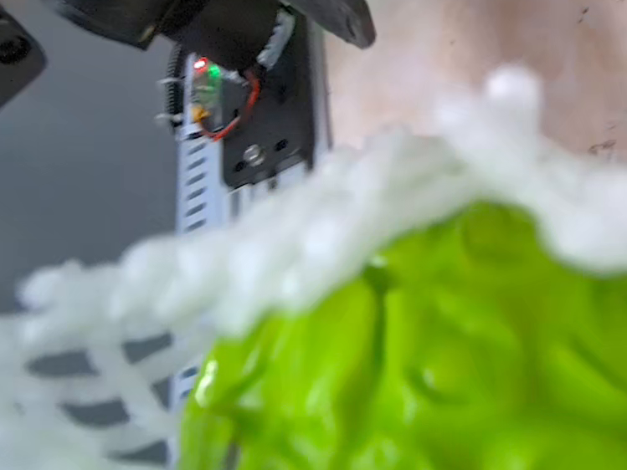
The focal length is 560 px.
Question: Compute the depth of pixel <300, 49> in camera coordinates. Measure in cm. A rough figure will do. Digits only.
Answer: 37

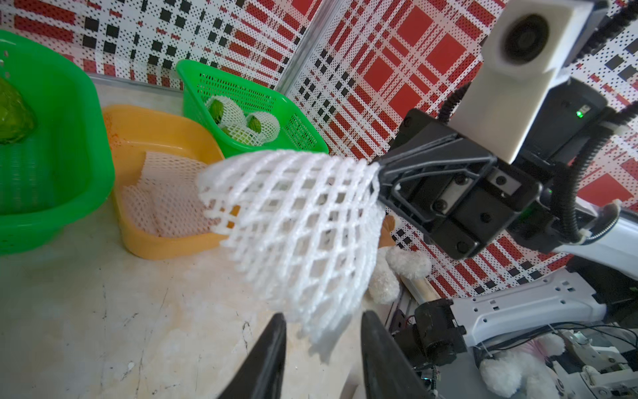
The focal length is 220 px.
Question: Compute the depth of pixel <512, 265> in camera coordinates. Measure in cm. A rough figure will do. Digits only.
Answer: 62

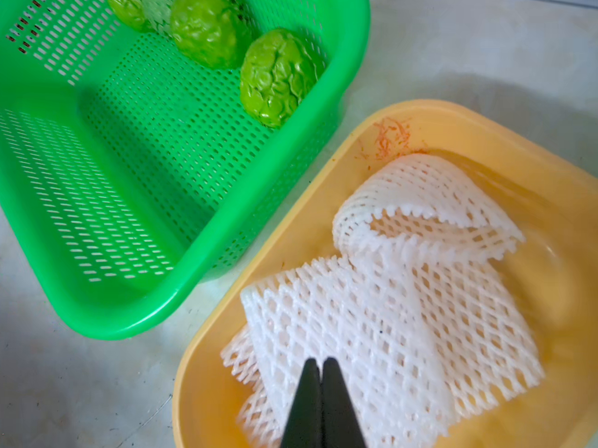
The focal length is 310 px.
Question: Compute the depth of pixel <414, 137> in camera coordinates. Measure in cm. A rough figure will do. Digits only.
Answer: 20

